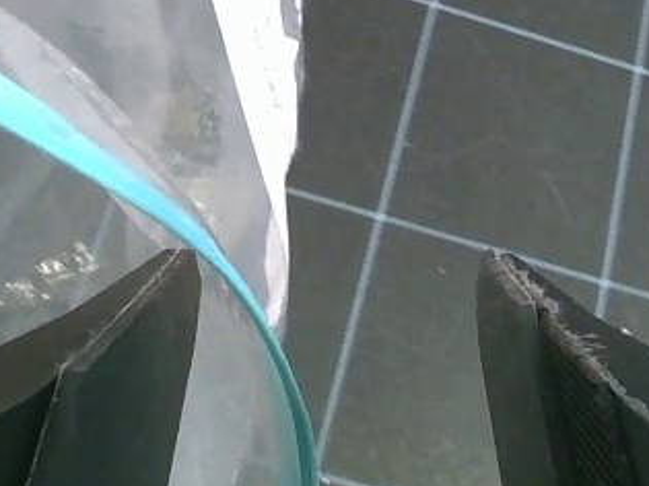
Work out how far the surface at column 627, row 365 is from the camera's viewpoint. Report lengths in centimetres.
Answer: It's 9.5 cm away.
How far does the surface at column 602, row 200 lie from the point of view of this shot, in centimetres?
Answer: It's 36.1 cm away.
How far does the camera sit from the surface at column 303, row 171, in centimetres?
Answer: Maybe 34.6 cm.
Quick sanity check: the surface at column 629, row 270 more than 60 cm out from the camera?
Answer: No
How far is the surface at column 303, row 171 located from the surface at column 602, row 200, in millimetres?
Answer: Roughly 136 mm in a straight line.
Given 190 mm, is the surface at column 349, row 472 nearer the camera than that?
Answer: No
